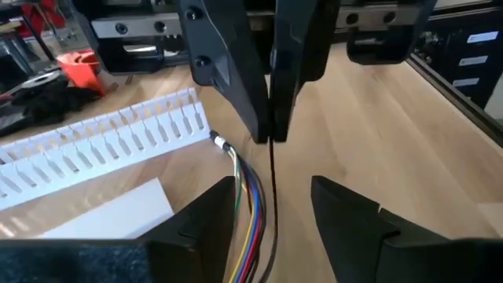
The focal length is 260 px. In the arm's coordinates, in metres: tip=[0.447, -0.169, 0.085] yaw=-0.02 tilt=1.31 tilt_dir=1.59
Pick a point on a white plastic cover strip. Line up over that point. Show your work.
White plastic cover strip: pixel (55, 159)
Spot straight below the gripper: (277, 188)
Error right in the picture ≈ -0.223 m
Error up in the picture ≈ 0.123 m
Picture right, in the arm's axes = (cos(yaw), sin(yaw)) = (cos(-0.02), sin(-0.02)) = (1.000, -0.020)
Picture up, in the arm's axes = (-sin(yaw), cos(yaw)) = (0.020, 1.000)
Move = error right × picture right + error up × picture up = -0.223 × (1.000, -0.020) + 0.123 × (0.020, 1.000) = (-0.221, 0.127) m
New position = tip + move = (0.447, -0.169) + (-0.221, 0.127) = (0.226, -0.042) m
Distance to move = √((-0.221)² + 0.127²) = 0.255 m
Already lined up (within 0.02 m)? 0.255 ≥ 0.02, so no
